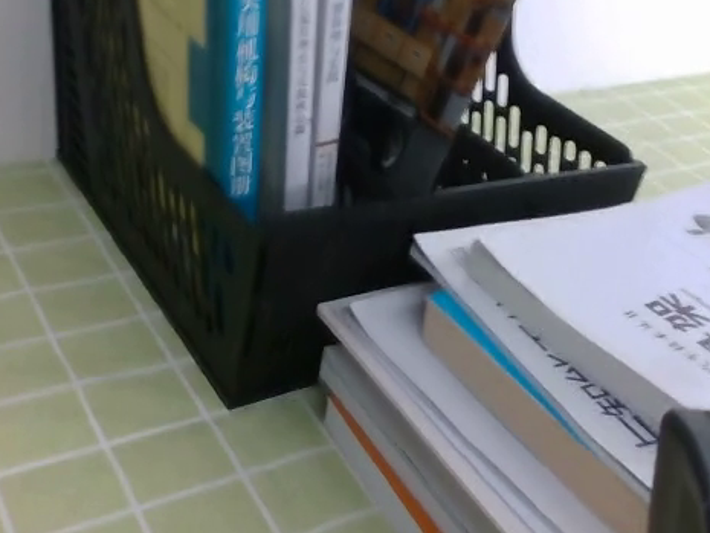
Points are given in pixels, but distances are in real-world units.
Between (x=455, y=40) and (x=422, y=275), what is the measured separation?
119 mm

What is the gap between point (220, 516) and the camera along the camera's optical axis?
0.399 metres

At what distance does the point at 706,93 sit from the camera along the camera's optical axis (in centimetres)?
93.7

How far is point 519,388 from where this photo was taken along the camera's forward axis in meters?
0.376

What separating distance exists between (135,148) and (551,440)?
0.881 ft

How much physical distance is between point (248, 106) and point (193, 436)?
15.4 centimetres

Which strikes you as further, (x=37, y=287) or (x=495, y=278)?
(x=37, y=287)

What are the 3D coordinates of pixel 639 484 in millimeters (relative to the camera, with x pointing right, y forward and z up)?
(102, 335, -78)

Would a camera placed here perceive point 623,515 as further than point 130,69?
No

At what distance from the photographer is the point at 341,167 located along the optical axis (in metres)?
0.489

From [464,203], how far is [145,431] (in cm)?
18.5

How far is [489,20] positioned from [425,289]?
0.134 meters

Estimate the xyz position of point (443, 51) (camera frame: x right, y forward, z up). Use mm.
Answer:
(45, 466, 109)

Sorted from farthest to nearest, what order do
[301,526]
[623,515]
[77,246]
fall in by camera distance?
1. [77,246]
2. [301,526]
3. [623,515]

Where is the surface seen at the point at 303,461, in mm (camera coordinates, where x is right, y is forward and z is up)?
(-24, 433, -90)

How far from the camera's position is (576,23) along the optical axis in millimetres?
827

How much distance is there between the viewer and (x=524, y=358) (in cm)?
38.4

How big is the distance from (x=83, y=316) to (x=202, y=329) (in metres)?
0.072

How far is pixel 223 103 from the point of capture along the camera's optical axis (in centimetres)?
40.3

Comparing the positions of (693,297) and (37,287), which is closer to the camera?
(693,297)

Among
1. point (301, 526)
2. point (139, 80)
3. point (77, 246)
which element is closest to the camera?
point (301, 526)

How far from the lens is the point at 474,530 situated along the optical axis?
1.206 ft

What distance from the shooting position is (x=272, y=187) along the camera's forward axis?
46.1 centimetres
